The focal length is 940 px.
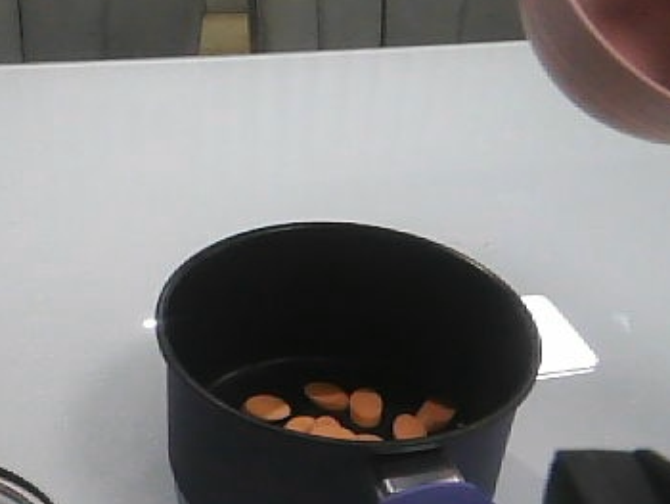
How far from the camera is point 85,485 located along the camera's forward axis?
433mm

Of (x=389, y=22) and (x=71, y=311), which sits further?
(x=389, y=22)

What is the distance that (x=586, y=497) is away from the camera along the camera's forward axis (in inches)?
3.74

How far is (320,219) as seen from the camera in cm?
66.7

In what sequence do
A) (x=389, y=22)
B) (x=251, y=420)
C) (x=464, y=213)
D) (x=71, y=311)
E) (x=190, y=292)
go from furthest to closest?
(x=389, y=22)
(x=464, y=213)
(x=71, y=311)
(x=190, y=292)
(x=251, y=420)

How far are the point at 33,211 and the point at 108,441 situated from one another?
0.788ft

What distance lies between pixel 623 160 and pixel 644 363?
0.29 metres

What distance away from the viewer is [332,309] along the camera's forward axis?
510mm

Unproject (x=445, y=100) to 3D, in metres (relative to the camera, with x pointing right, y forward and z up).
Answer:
(0.100, 0.876, 0.139)

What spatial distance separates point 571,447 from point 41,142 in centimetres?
47.2

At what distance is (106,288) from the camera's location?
570 mm

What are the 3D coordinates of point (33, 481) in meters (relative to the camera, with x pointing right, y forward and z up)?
(-0.142, 0.431, -0.108)

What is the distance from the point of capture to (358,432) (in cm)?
47.5

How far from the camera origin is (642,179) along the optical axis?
0.76 meters

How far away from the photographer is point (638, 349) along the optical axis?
559 mm

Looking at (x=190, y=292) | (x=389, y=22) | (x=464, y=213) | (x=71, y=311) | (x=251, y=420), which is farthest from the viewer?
(x=389, y=22)

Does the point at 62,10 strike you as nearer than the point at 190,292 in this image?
No

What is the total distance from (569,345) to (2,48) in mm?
966

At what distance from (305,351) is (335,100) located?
1.262 feet

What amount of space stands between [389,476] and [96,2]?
105.2 centimetres

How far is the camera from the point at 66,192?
0.67 meters

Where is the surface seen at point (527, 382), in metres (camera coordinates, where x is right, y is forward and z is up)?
(0.077, 0.383, -0.053)

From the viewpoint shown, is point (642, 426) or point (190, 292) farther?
point (642, 426)
